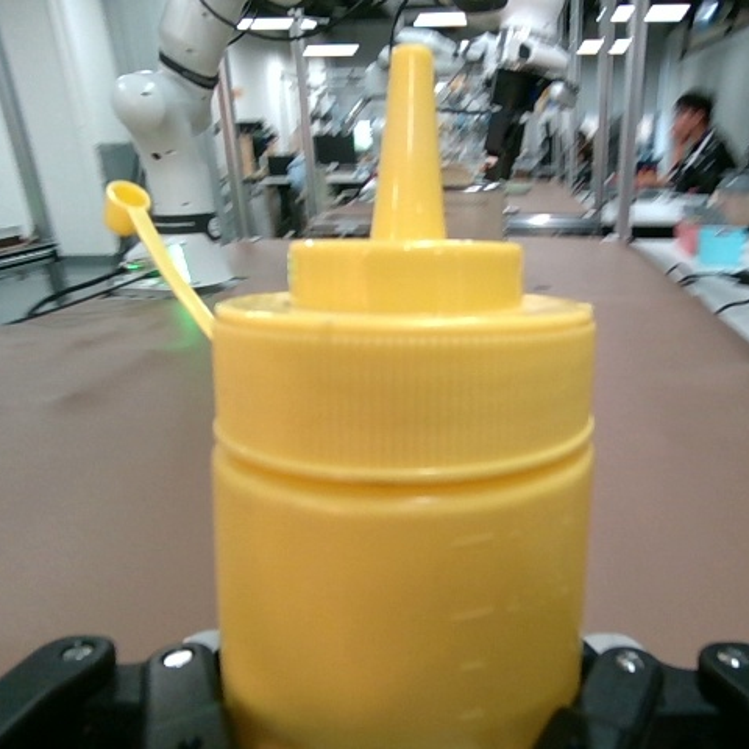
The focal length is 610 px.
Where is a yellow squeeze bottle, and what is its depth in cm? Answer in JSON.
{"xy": [403, 456], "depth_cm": 7.7}
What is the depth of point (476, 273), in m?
0.081
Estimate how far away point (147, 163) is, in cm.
111.4
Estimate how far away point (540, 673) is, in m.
0.092
